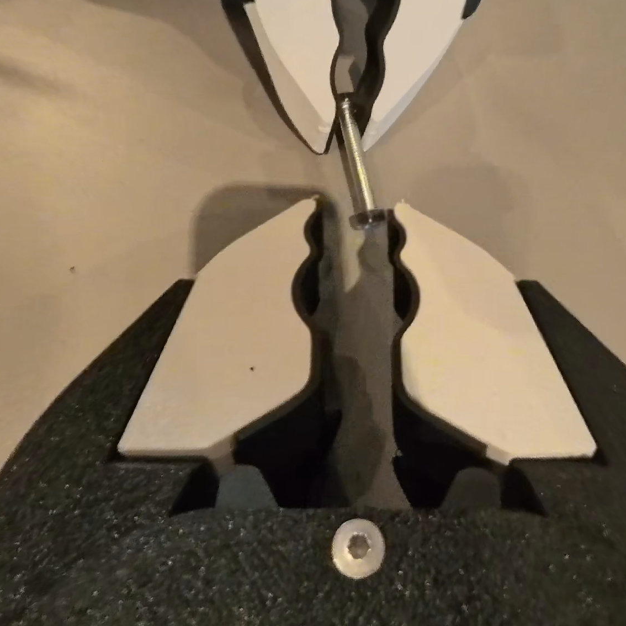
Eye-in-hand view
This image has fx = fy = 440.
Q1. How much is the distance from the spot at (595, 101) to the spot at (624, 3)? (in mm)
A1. 86 mm.

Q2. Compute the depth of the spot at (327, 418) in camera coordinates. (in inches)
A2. 5.7 in.

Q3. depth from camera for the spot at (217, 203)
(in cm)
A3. 14.9 cm.

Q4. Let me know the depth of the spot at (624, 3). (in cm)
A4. 21.6 cm.

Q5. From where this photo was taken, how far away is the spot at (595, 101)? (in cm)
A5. 19.6 cm.

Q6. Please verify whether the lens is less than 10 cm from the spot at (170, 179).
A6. No.

